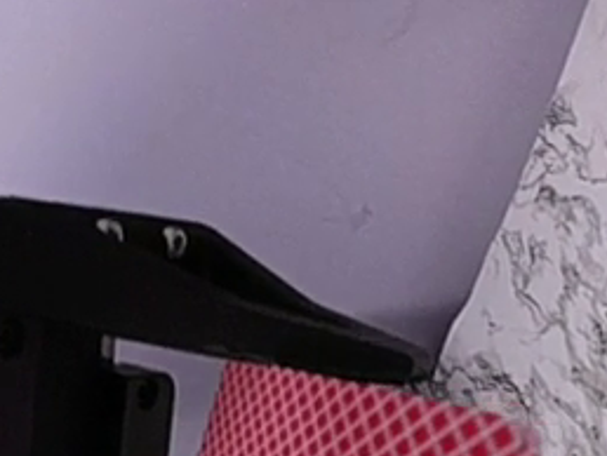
Checking: how far is the surface at (31, 339) from the surface at (243, 83)? Report lengths in millimetres. Just the number.
=> 411
Hey, which is nearer the camera, the surface at (243, 83) or the surface at (27, 205)?
=> surface at (27, 205)
Say whether the surface at (31, 339) sits closer to the lens than the surface at (172, 170) does. True or false?
=> True
Distance of the surface at (382, 24) from the lens? Report lengths in millimetres. Just the number.
=> 537
